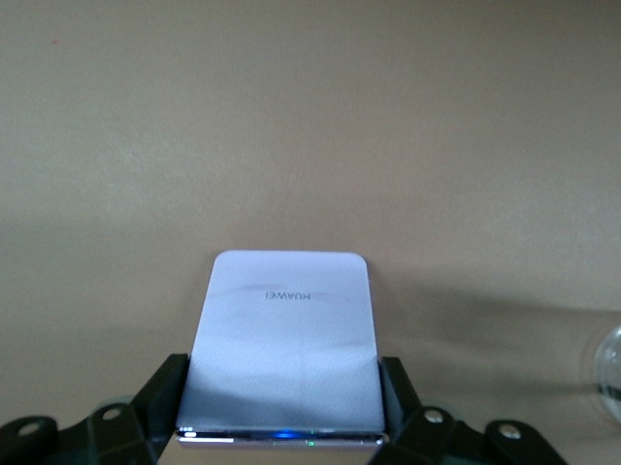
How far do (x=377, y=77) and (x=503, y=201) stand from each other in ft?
0.306

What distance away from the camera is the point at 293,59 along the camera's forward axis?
198 mm

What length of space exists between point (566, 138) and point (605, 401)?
0.143 m

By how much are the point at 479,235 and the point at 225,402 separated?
14.9 cm

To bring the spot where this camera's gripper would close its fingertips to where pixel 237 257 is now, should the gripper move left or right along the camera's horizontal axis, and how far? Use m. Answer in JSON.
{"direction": "left", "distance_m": 0.027}

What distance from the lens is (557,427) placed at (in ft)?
0.656

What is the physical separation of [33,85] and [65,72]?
0.061 feet

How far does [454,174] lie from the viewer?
0.650 feet

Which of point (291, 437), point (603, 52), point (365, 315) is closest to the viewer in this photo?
point (291, 437)

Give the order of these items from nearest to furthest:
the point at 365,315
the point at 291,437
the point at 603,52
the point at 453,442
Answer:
1. the point at 453,442
2. the point at 291,437
3. the point at 365,315
4. the point at 603,52

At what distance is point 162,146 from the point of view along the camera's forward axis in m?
0.198

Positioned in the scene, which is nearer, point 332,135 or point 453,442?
point 453,442

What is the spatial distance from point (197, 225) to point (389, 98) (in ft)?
0.400

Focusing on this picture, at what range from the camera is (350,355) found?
0.481ft

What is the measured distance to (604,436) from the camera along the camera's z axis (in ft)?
0.656

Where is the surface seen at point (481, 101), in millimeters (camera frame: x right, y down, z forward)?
(89, -70, 197)

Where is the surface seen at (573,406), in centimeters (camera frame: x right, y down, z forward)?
(14.0, 9.3, 20.0)

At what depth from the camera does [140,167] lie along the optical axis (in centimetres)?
19.9

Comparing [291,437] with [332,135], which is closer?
[291,437]

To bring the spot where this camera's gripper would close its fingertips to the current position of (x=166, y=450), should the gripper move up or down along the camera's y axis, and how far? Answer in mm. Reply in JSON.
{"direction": "down", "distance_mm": 57}

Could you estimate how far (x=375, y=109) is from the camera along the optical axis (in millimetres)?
198

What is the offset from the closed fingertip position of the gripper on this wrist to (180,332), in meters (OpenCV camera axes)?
(-0.060, -0.007, 0.036)

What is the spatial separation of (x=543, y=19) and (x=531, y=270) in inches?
5.25

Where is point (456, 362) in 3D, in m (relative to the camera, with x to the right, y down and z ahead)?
(0.077, 0.069, 0.200)

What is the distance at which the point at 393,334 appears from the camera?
0.655 ft

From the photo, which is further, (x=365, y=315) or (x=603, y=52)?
(x=603, y=52)

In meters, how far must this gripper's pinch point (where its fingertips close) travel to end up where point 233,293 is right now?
0.042
